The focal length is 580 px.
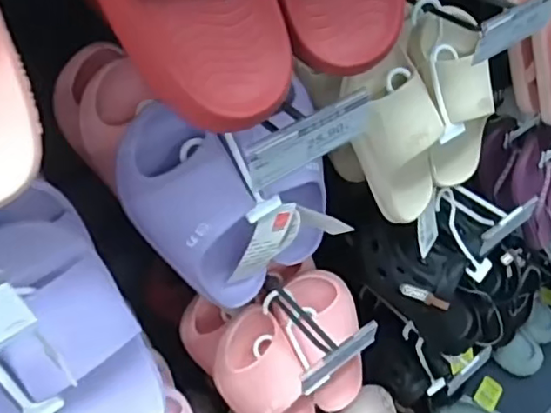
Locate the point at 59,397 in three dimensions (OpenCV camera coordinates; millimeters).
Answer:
(-166, 150, 517)

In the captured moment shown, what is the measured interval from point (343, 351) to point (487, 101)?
1.089 ft

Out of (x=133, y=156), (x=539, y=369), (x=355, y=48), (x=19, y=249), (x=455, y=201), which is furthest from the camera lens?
(x=539, y=369)

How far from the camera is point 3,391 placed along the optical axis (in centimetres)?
49.4

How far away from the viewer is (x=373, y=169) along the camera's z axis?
65.8cm

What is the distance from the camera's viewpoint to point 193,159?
0.586 meters

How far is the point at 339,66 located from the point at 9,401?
0.355m

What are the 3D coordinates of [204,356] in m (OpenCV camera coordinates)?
(-0.090, 0.203, 0.849)

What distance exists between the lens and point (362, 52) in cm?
38.4

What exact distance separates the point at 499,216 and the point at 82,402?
50.7 centimetres

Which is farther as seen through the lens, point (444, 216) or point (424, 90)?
point (444, 216)

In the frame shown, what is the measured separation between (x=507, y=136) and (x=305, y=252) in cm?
46.7

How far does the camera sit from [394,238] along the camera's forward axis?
0.859 metres

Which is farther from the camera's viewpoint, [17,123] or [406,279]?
[406,279]

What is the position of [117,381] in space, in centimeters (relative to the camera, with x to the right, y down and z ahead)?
(-13.5, 15.4, 56.9)

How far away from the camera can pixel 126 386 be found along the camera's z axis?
57.3 centimetres

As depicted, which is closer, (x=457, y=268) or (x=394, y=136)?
(x=394, y=136)

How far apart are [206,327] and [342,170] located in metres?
0.285

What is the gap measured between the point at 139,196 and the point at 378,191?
0.266 meters

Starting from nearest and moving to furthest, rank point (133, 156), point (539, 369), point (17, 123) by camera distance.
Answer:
point (17, 123) < point (133, 156) < point (539, 369)

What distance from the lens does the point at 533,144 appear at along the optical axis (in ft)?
3.004

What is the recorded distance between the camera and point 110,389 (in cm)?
56.7

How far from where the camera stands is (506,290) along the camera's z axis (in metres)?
0.973
